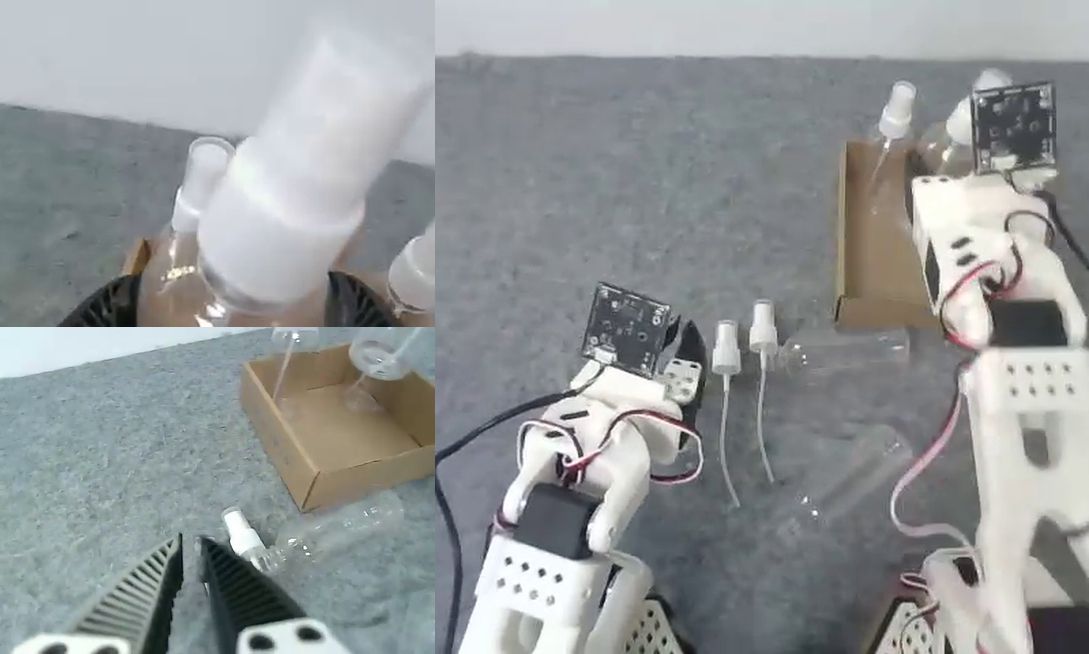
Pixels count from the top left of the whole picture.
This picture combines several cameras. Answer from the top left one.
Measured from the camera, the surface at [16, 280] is 37.7 cm away.
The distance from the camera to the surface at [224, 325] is 12.4 cm.
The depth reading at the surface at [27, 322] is 35.2 cm.
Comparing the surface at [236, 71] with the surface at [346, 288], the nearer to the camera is the surface at [346, 288].
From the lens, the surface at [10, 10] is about 47.6 cm away.
